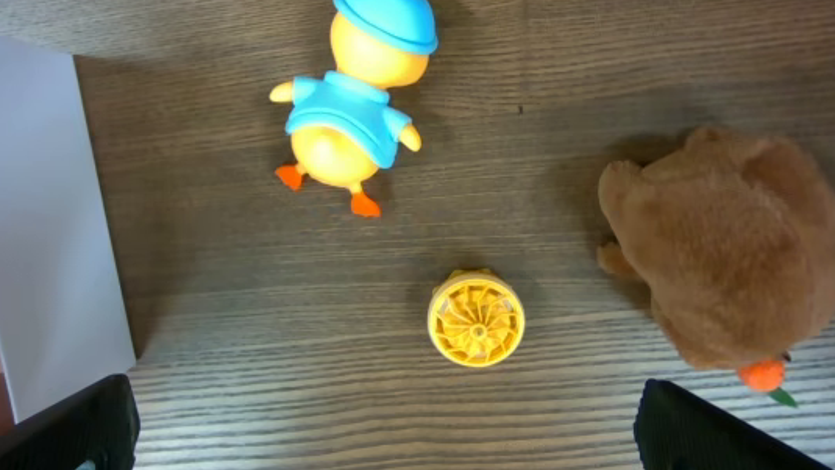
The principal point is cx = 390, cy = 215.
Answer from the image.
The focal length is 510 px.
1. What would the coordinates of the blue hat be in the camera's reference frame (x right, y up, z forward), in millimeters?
(-1, 93, 230)
